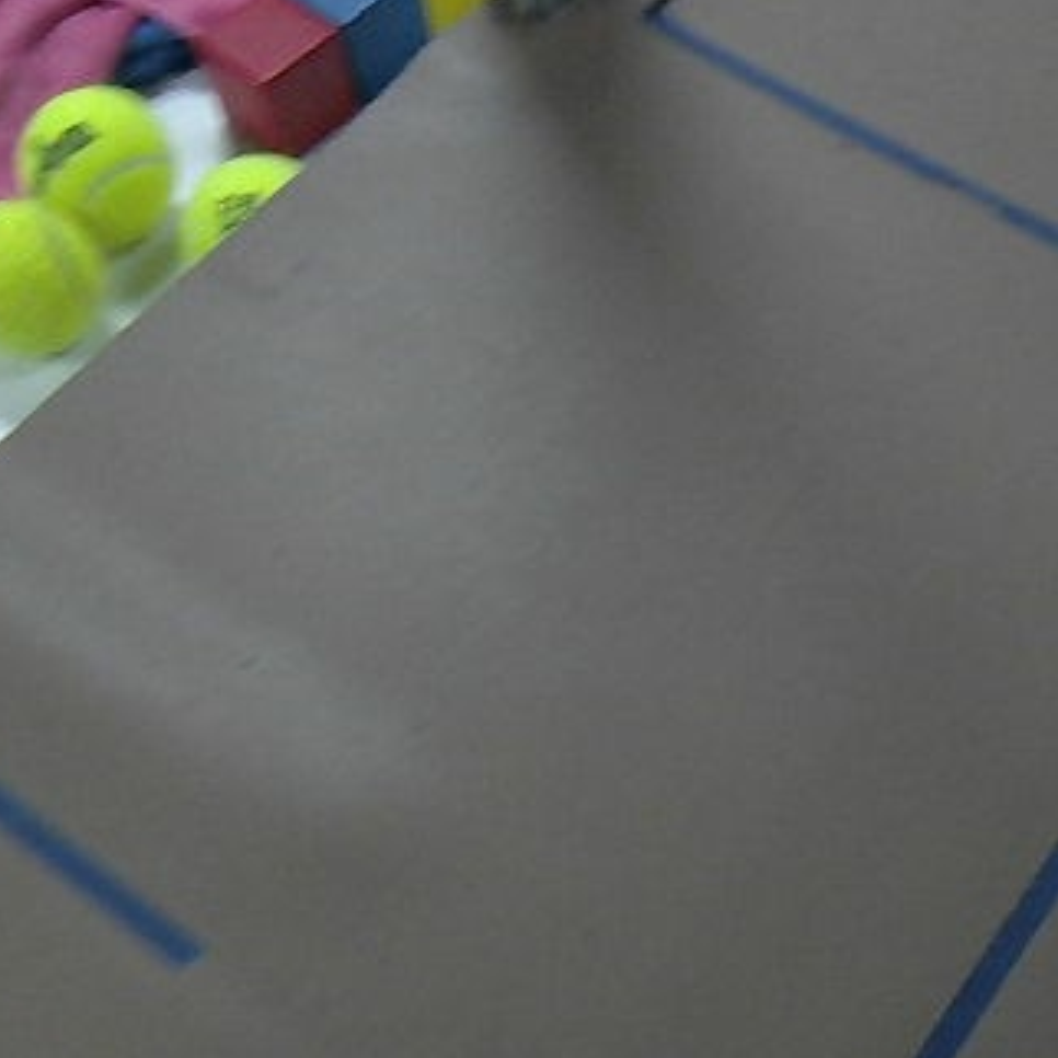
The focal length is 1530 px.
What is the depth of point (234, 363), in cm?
57.4
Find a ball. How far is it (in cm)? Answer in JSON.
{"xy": [18, 264], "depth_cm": 66.6}
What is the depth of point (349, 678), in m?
0.519
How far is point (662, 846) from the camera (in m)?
0.494
